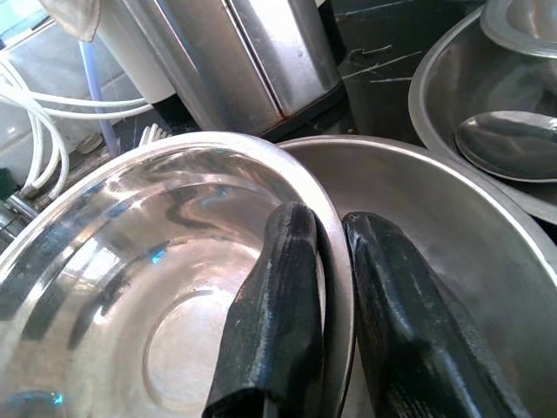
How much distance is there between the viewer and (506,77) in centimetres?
16.6

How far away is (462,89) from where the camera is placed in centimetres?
16.9

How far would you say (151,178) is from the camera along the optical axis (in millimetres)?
145

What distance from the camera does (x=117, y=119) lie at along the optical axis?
401mm

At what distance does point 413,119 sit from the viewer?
0.480 feet

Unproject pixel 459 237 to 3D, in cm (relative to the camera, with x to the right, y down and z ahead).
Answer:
(6.0, 1.2, 11.6)

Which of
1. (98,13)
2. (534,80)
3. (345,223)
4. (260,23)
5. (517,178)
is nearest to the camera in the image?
(345,223)

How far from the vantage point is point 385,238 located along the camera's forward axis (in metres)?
0.076

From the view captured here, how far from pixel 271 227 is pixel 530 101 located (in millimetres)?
145

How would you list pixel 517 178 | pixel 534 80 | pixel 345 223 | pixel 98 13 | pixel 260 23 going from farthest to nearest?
pixel 98 13
pixel 260 23
pixel 534 80
pixel 517 178
pixel 345 223

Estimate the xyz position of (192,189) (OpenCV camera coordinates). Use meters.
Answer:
(-0.035, -0.005, 0.143)

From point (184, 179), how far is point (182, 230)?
0.079 feet

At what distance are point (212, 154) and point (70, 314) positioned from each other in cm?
9.2

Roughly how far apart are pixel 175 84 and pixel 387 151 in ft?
0.532

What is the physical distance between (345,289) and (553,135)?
0.122m

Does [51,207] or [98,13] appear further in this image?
[98,13]

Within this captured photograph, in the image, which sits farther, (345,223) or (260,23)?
(260,23)

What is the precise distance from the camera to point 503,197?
97 millimetres

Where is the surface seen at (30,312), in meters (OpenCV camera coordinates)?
(-0.100, 0.044, 0.138)

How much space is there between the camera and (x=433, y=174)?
0.115m

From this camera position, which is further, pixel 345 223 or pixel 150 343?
pixel 150 343

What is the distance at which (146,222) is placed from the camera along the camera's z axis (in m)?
0.153

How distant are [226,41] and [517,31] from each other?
0.148 m
